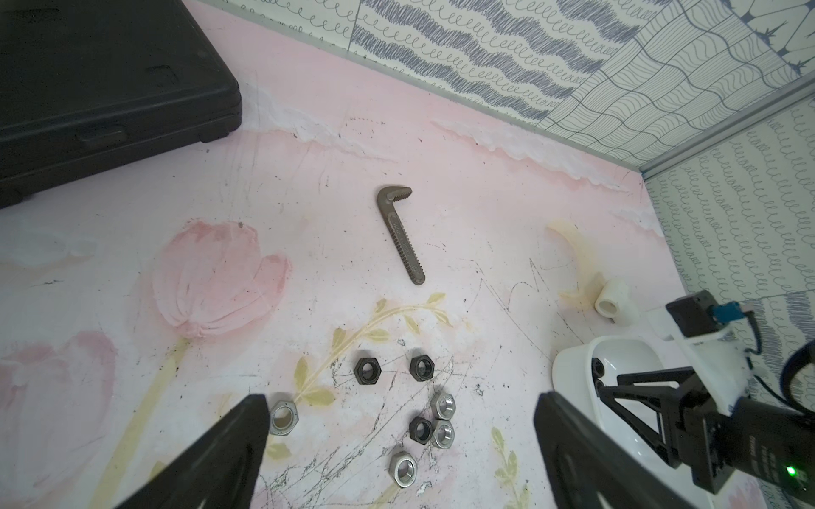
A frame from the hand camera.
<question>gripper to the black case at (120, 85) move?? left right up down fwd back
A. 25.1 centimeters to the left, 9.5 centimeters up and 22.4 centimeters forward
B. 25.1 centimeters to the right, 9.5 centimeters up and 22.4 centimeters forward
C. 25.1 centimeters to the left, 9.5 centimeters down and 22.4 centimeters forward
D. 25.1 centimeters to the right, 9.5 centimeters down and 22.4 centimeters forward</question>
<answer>A</answer>
